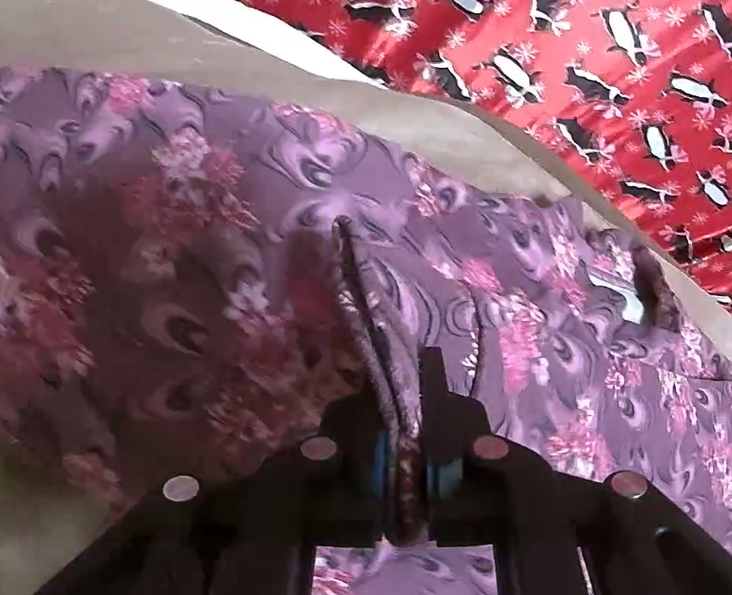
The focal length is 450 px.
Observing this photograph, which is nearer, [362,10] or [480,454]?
[480,454]

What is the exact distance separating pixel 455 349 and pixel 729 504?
10.28 inches

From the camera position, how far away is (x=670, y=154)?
12.81 inches

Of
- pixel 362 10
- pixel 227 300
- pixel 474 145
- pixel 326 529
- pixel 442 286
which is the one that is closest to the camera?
pixel 326 529

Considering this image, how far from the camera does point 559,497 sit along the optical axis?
0.067 metres

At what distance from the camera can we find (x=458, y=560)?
14.2 centimetres

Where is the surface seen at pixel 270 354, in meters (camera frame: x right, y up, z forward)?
(-0.033, -0.020, 0.155)

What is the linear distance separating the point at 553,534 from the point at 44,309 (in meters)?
0.158

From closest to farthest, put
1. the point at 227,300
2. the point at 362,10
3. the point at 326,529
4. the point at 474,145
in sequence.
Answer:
the point at 326,529 → the point at 227,300 → the point at 474,145 → the point at 362,10

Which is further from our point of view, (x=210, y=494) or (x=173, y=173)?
(x=173, y=173)

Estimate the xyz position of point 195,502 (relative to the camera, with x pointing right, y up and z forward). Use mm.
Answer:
(-31, -37, 71)

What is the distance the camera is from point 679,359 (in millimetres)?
263

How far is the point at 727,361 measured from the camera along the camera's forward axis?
29.7cm

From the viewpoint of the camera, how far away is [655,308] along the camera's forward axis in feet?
0.897

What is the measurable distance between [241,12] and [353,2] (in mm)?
98

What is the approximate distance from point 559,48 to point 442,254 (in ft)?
0.750

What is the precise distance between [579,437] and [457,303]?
89 mm

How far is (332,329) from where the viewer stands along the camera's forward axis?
167mm

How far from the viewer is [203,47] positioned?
22.4cm

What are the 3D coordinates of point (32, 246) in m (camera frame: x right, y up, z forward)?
(-0.125, 0.015, 0.134)

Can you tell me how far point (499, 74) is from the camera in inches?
12.98

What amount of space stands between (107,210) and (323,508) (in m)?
0.139

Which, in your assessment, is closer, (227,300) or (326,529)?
(326,529)
